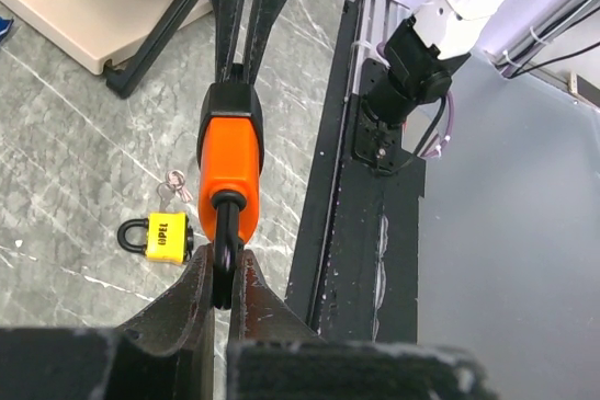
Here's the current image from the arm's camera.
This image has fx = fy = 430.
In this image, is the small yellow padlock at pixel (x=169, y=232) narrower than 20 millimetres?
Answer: no
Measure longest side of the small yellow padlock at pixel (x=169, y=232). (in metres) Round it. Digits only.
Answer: 0.07
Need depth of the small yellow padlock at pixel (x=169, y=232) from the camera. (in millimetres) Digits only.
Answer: 402
